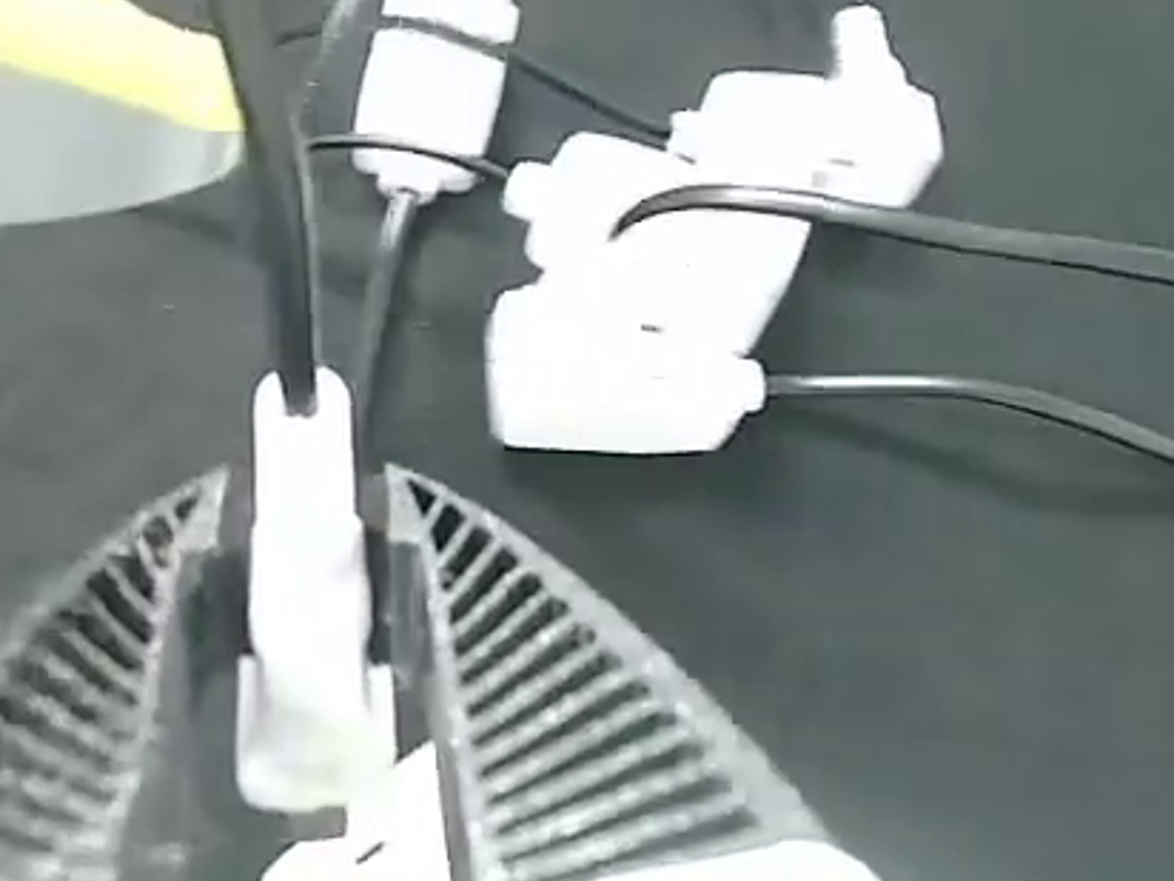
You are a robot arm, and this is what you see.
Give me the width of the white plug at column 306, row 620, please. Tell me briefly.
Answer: Somewhere near 1.2 cm.
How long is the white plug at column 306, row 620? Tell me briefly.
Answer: Estimated 4.4 cm.
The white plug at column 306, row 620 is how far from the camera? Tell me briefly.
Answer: Roughly 12.5 cm from the viewpoint.
